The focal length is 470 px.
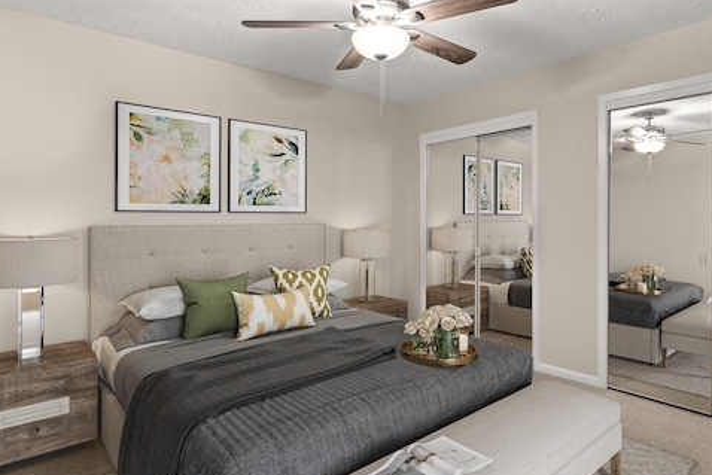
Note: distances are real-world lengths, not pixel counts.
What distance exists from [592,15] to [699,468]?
8.79 ft

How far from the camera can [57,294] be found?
3.17m

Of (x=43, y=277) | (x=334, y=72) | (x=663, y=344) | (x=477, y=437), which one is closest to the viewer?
(x=477, y=437)

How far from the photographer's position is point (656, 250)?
10.7 ft

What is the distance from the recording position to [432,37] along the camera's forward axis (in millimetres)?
2410

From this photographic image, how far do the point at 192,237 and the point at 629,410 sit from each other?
3.36m

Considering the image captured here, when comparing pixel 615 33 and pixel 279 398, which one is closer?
pixel 279 398

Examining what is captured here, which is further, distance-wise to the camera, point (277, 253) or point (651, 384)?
point (277, 253)

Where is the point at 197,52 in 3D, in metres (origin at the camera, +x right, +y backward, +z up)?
(-1.20, -3.61, 1.42)

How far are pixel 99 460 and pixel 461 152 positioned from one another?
3.71m

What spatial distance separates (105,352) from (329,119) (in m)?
2.67

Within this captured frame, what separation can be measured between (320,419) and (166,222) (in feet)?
7.59

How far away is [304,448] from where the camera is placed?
5.63 feet

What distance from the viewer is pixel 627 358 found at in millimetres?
3417

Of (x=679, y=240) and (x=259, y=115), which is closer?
(x=679, y=240)

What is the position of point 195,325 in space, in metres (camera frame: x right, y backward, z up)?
(-1.00, -3.04, -0.55)

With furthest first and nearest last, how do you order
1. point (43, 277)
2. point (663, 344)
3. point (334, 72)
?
point (334, 72), point (663, 344), point (43, 277)

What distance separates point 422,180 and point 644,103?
223 cm

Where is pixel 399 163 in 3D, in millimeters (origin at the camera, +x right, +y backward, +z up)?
(495, -5077, 825)

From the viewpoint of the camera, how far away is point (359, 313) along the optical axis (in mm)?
3711

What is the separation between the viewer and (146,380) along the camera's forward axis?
7.81ft

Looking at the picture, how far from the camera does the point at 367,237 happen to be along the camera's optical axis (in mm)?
4371

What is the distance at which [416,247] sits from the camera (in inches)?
197
